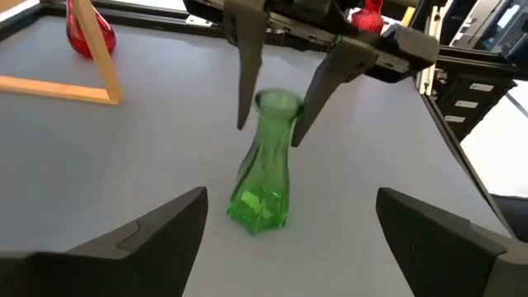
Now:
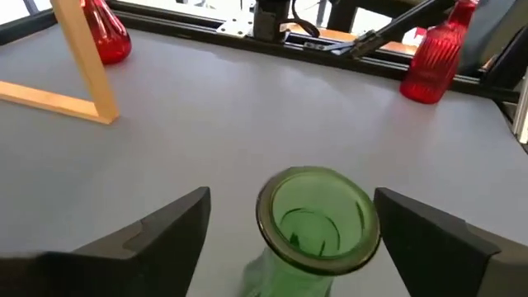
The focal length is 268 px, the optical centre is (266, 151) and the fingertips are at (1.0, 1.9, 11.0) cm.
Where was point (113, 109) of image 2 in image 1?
[119, 93]
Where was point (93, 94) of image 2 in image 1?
[105, 82]
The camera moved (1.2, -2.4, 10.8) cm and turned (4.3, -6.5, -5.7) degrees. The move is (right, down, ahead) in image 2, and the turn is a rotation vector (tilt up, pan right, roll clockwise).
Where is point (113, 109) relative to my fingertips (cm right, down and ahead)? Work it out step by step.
Same point in image 1: (119, 93)
Lens distortion: small
With the camera's turn undone = (119, 93) rotated by (-4.3, 6.5, 5.7) degrees = (163, 104)
Parallax in x = 163 - 113 = 50 px
Pixels from centre = 163 - 266 = -103 px
Depth = (focal length * move right - pixels from centre * move ahead) / parallax = (268 * 1.2 - (-103) * 10.8) / 50 = (321.6 - (-1112.4)) / 50 = 1434 / 50 = 28.7 cm
Right of the camera ~ -16.6 cm
Down from the camera ~ -4.5 cm
Offset = (right, down, depth) - fingertips = (-16.6, -4.5, 28.7) - (1.0, 1.9, 11.0) = (-17.6, -6.4, 17.7) cm
Between the fingers? no
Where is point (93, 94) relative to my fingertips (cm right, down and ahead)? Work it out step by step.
Same point in image 1: (105, 82)
Lens distortion: small
With the camera's turn undone = (105, 82) rotated by (-4.3, 6.5, 5.7) degrees = (152, 93)
Parallax in x = 152 - 93 = 59 px
Pixels from centre = 152 - 266 = -114 px
Depth = (focal length * move right - pixels from centre * move ahead) / parallax = (268 * 1.2 - (-114) * 10.8) / 59 = (321.6 - (-1231.2)) / 59 = 1552.8 / 59 = 26.3 cm
Right of the camera ~ -17.2 cm
Down from the camera ~ -5.7 cm
Offset = (right, down, depth) - fingertips = (-17.2, -5.7, 26.3) - (1.0, 1.9, 11.0) = (-18.2, -7.6, 15.3) cm
Between the fingers? no
